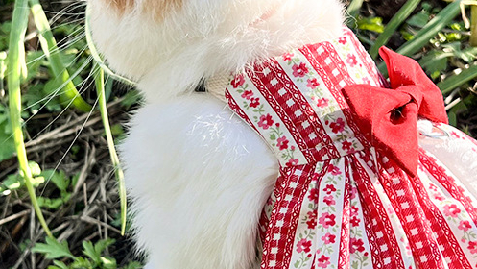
What distance is the rabbit dress located at (389, 239) from the camera at (cm)?

39.9 cm

